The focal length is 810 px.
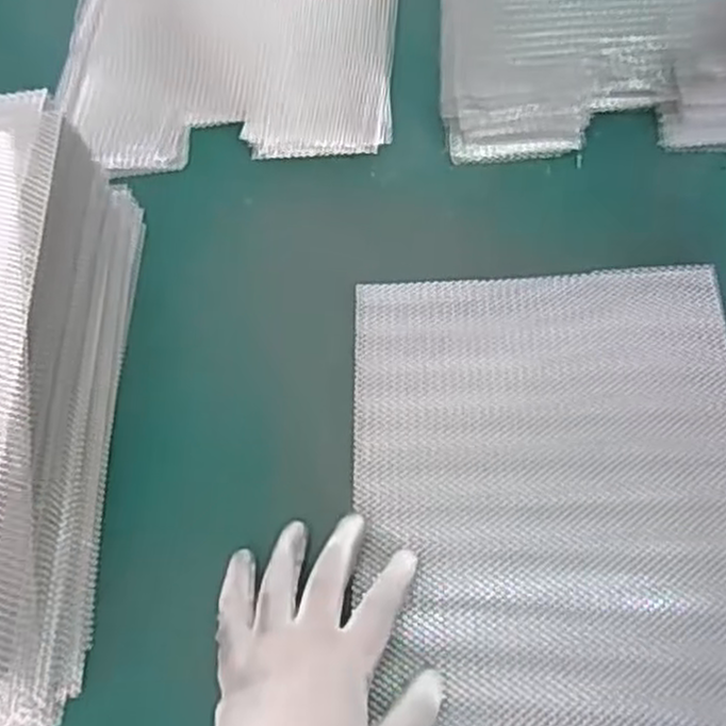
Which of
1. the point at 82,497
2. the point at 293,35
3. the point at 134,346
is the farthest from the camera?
the point at 293,35

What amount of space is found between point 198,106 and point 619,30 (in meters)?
0.326

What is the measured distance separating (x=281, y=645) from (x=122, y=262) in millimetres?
289

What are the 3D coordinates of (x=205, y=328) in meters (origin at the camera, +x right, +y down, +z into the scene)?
(-0.108, -0.025, 0.568)

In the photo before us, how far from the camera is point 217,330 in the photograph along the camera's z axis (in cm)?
56.7

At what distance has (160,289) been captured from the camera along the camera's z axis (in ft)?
1.916

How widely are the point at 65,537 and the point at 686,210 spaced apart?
46.7 cm

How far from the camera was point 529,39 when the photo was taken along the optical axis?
0.583m

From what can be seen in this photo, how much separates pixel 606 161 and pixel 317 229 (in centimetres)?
22.5

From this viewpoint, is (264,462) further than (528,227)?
No

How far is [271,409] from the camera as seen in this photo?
542mm

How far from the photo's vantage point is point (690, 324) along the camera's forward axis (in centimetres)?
53.2

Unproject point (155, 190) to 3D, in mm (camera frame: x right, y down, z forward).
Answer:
(-157, -133, 616)

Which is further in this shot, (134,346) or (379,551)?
(134,346)

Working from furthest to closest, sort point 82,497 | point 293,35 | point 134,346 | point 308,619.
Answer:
point 293,35 > point 134,346 > point 82,497 > point 308,619

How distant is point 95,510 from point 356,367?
0.184 metres

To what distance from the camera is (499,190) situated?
596mm

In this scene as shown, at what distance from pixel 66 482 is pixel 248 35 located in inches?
14.71

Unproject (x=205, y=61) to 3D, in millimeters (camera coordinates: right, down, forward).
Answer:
(-126, -243, 638)

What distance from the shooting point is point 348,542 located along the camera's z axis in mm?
483

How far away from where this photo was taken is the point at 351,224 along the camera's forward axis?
591 mm

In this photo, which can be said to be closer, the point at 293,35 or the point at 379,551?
the point at 379,551

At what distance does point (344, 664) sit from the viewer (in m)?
0.440
